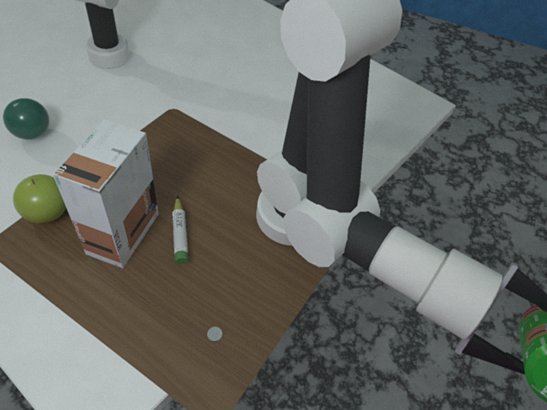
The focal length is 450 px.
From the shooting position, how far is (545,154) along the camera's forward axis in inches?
76.70

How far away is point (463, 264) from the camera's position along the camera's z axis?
0.475 meters

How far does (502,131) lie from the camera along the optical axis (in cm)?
201.2

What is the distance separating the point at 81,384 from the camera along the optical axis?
523 millimetres

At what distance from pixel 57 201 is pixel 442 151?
5.362 ft

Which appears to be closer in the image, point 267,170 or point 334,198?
point 334,198

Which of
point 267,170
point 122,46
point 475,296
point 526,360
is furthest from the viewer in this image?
point 122,46

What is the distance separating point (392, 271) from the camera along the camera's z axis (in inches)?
19.60

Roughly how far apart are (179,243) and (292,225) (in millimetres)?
181

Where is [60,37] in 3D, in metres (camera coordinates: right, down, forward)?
(-0.440, -0.345, 0.929)

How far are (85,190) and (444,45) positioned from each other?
237.6 centimetres

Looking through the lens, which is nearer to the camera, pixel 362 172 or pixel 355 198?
pixel 355 198

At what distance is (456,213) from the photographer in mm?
1682

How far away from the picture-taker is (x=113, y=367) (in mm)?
538

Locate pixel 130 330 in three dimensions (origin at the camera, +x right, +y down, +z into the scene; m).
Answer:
(-0.180, 0.158, 0.567)

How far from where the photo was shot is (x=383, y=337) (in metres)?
1.345

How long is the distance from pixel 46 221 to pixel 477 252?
1.412 meters
